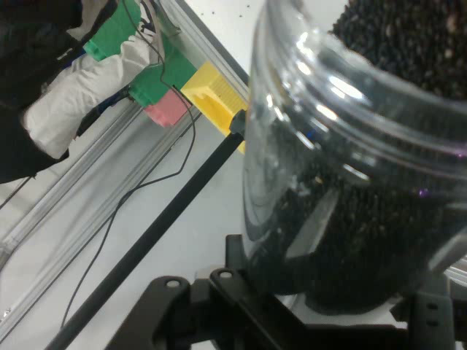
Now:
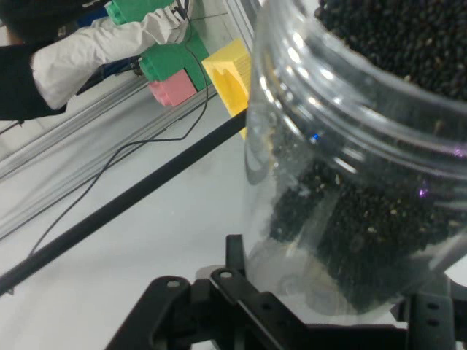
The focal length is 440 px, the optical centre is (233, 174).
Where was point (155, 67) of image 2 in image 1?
[144, 92]
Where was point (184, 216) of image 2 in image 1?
[207, 234]
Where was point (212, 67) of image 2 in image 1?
[191, 93]
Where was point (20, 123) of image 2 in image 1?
[33, 176]
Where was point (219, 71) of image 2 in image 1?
[198, 96]
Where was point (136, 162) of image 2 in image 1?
[150, 188]
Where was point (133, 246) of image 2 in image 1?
[166, 274]
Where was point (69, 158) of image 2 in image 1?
[87, 199]
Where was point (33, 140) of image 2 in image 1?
[50, 188]
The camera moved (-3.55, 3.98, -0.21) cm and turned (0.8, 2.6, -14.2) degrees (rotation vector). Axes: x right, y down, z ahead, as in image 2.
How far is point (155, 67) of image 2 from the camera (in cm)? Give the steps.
Same point in image 1: (144, 92)
Lens distortion: small
Corrected for the turn = (144, 92) rotated by (-0.8, -2.6, 14.2) degrees = (146, 76)
Disparity in x = 146 - 155 = -9 px, too small to triangulate
Depth ~ 192.5 cm
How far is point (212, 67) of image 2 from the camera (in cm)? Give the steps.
Same point in image 1: (191, 93)
Lens distortion: small
Corrected for the turn = (191, 93) rotated by (-0.8, -2.6, 14.2) degrees = (192, 89)
Disparity in y = 89 - 67 = 22 px
Pixels from centre = 89 - 174 = -85 px
Depth = (focal length * move down - pixels from centre * move ahead) / disparity = (440 * 3.98 - (-85) * (-0.21)) / 22 = (1751.2 - 17.85) / 22 = 1733.35 / 22 = 78.8 cm
